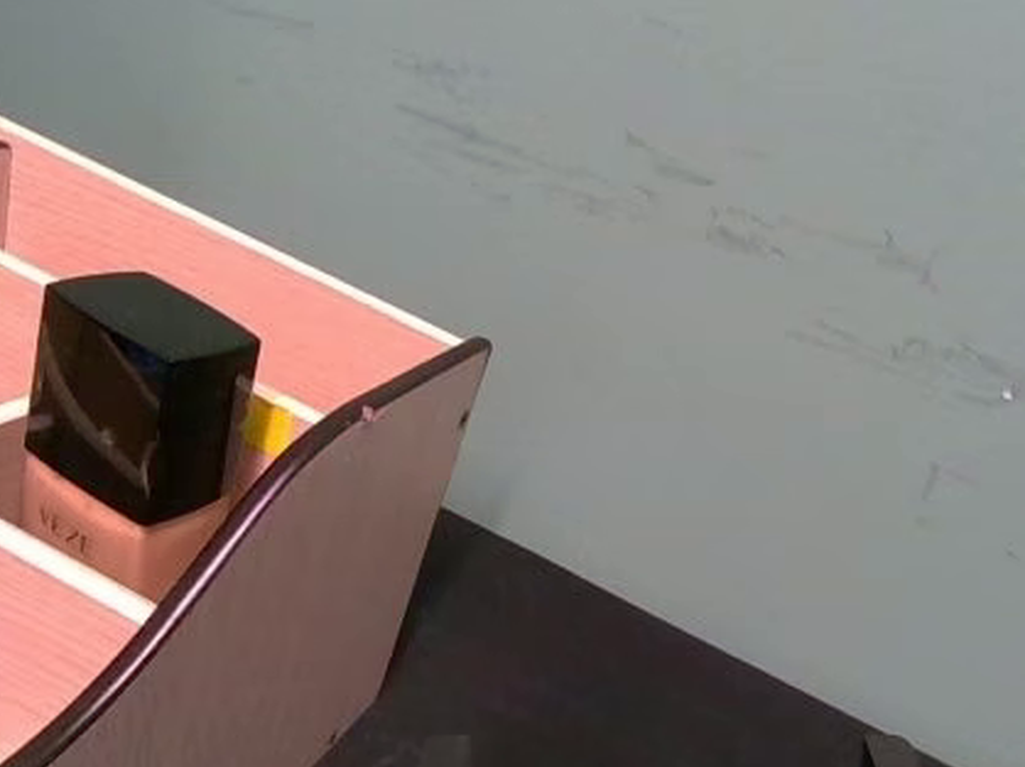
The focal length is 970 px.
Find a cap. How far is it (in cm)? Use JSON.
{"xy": [145, 373], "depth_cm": 18.9}
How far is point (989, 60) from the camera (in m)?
0.329
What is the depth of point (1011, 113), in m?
0.333
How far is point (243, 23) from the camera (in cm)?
41.2
